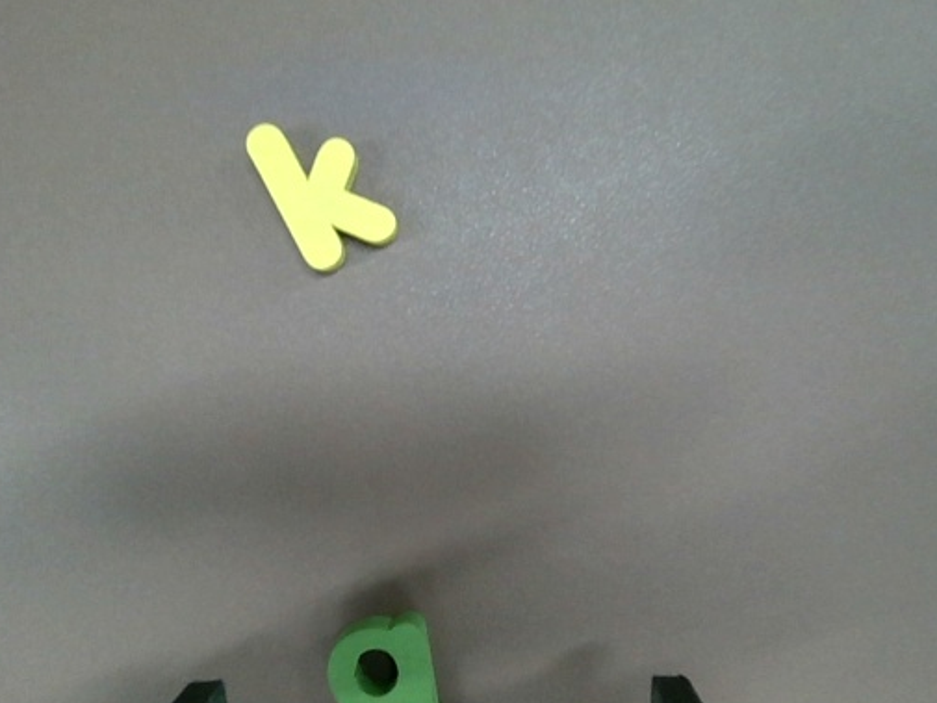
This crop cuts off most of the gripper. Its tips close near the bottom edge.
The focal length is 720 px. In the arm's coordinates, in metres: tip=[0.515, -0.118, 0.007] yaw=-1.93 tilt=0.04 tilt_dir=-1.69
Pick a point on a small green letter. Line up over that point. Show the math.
Small green letter: pixel (370, 687)
Going straight down, the gripper lands at: (441, 669)
Gap right in the image: about -0.018 m
Gap up in the image: about -0.004 m
Image right, in the arm's axes = (cos(yaw), sin(yaw)) = (cos(-1.93), sin(-1.93)) = (-0.352, -0.936)
Image up, in the arm's axes = (-sin(yaw), cos(yaw)) = (0.936, -0.352)
Move = gap right * image right + gap up * image up = -0.018 * (-0.352, -0.936) + (-0.004) * (0.936, -0.352) = (0.003, 0.018) m
Target = tip + move = (0.515, -0.118) + (0.003, 0.018) = (0.518, -0.100) m
Length of the move = sqrt(0.003^2 + 0.018^2) = 0.018 m
Lined up to begin with (within 0.02 m)? 0.018 < 0.02, so yes
